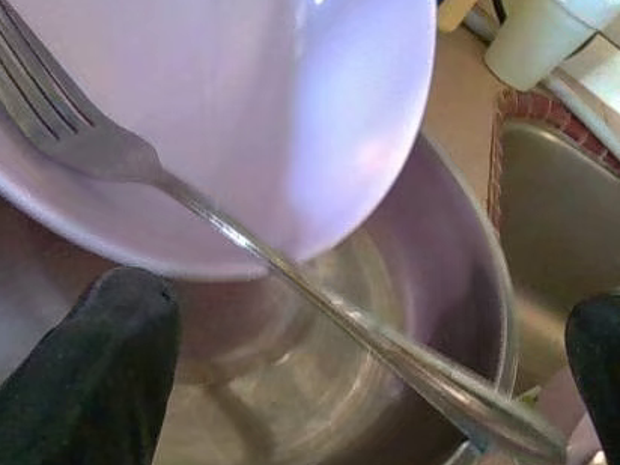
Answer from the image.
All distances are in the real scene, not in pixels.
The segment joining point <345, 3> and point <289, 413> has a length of 0.125 m.
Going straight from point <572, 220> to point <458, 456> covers 0.344 m.
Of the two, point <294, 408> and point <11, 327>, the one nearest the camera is point <11, 327>.
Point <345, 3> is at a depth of 0.195 m.
